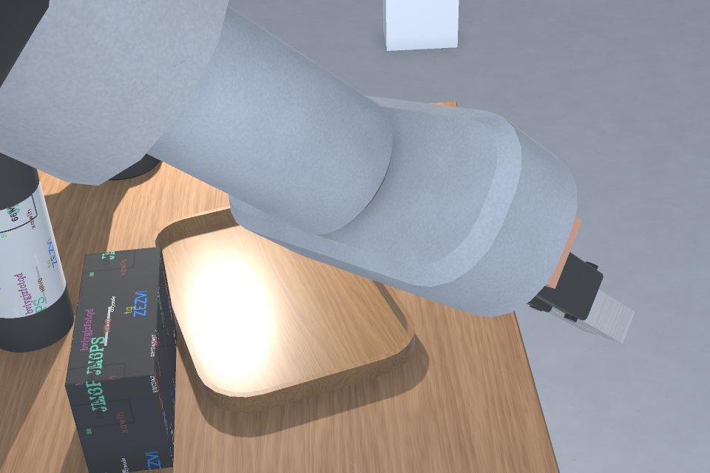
### How far does the camera sit from the tray at x=274, y=316 in mm? Tell me briefly.
About 913 millimetres from the camera.

### Work out how far the box at x=123, y=363 is from the camera's viewpoint. Give it in mm. Tell me briefly.
Depth: 727 millimetres.

### In this picture, how far from the camera is the spot at x=48, y=395 in mm? Tell me briefly.
That's 843 millimetres.

### Let me know the depth of the spot at x=509, y=69. Give it in mm. Tell me briefly.
2678 millimetres, roughly.

### How much distance lies between the spot at x=121, y=49 and the tray at x=274, y=316, point to point in mm? Tell me briefly.
Close to 721 millimetres.

